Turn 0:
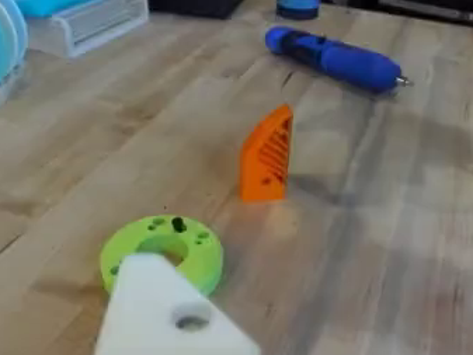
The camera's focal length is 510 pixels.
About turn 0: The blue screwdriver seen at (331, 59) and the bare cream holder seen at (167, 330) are 23.8 in apart.
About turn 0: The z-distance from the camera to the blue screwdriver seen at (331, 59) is 26.0 in.
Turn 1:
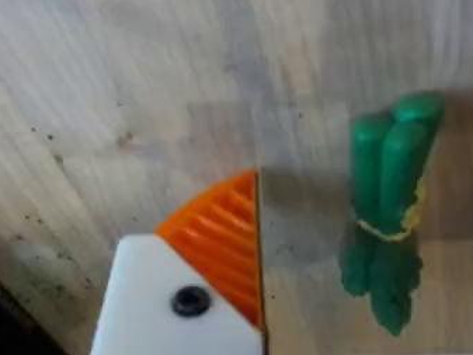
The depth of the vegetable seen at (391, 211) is 6.9 in.
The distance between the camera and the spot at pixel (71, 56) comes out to 6.6 in.
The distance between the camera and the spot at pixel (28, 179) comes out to 7.6 in.
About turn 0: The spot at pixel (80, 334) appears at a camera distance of 13.4 in.
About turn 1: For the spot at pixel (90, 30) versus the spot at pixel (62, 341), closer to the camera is the spot at pixel (90, 30).
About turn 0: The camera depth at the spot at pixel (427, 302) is 14.4 in.
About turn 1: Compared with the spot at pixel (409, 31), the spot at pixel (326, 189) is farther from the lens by 1.3 in.
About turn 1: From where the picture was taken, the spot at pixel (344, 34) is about 6.4 in away.
